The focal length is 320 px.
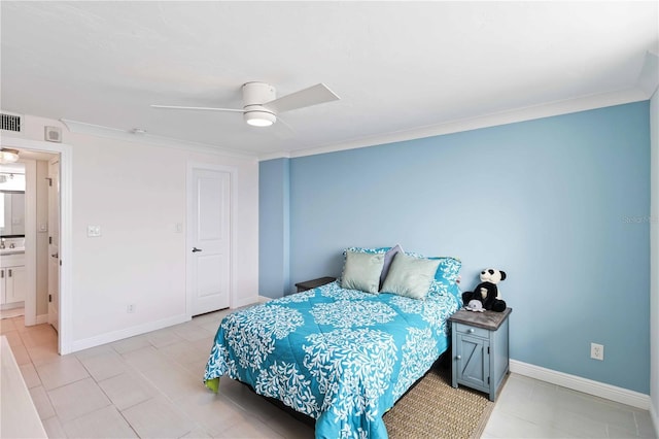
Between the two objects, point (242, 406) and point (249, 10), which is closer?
point (249, 10)

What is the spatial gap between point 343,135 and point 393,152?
619 millimetres

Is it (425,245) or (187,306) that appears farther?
(187,306)

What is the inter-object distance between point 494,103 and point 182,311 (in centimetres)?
425

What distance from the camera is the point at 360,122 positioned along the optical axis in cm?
324

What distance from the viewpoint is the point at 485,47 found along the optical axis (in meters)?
1.81

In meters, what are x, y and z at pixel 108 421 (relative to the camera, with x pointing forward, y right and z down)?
(2.23, -1.52, 1.39)

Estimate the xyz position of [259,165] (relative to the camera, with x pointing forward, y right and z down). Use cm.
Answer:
(514, -111, -86)

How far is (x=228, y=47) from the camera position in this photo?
1.78 m

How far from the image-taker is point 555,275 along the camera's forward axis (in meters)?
2.72

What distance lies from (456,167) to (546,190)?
81cm

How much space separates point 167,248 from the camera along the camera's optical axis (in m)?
4.08

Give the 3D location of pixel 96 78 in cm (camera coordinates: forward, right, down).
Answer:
(219, -158, -95)

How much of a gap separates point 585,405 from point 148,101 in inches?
162

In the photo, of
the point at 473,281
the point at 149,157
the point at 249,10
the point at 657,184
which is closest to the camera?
the point at 249,10

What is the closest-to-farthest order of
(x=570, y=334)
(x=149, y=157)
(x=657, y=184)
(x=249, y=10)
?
(x=249, y=10)
(x=657, y=184)
(x=570, y=334)
(x=149, y=157)

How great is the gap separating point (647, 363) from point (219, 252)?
4.61 meters

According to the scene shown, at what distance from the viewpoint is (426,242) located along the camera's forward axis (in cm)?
347

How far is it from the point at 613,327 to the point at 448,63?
2.35m

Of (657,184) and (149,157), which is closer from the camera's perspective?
(657,184)

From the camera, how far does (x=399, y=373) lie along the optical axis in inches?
82.2

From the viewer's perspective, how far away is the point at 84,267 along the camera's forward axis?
3412mm

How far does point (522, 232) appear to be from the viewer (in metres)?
2.88
